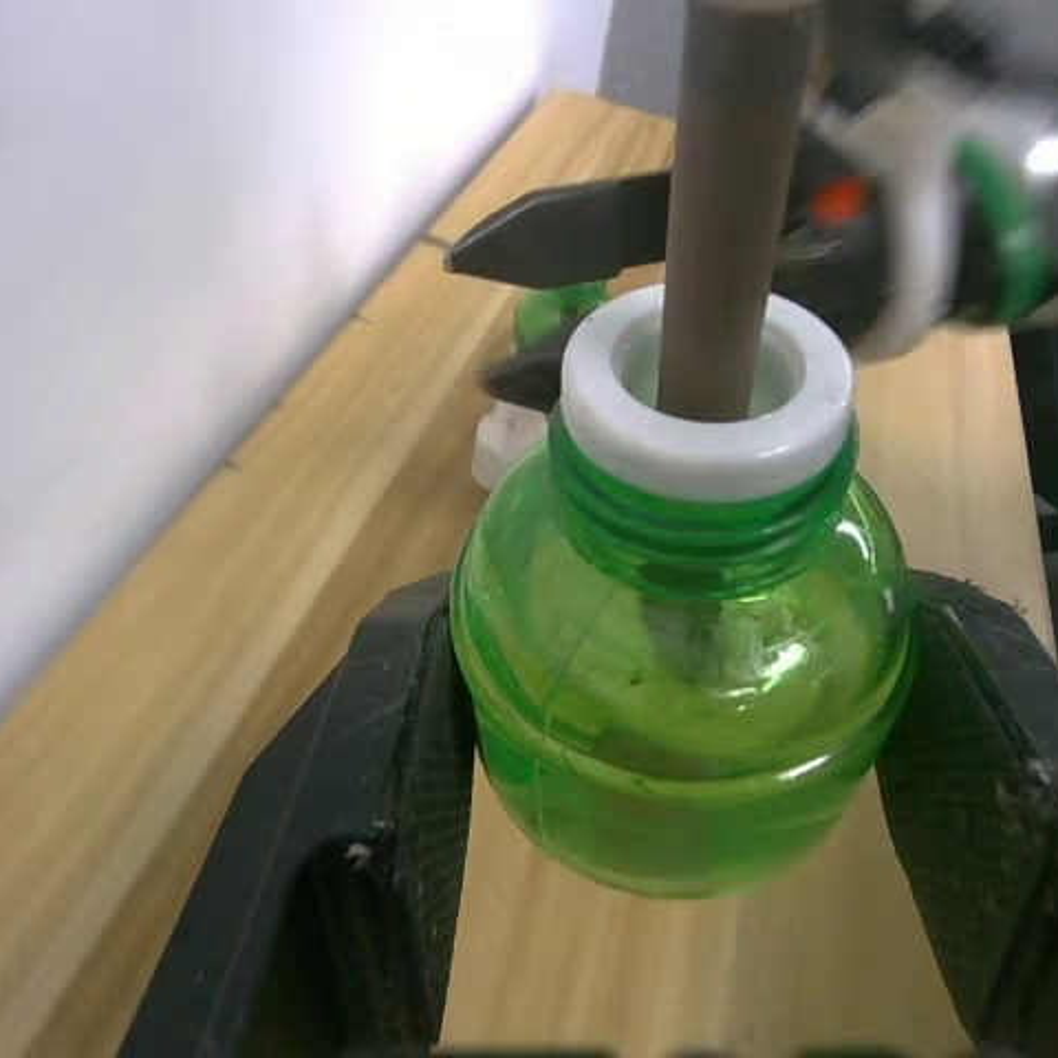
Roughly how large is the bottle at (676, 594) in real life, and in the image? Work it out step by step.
Actual span ≈ 5.5 cm
Edges: (603, 306), (751, 885)
Span in the image = √((751 - 603)² + (885 - 306)²) = 598 px
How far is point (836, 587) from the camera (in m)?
0.07
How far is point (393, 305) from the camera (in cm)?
36.8
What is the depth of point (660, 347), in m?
0.06
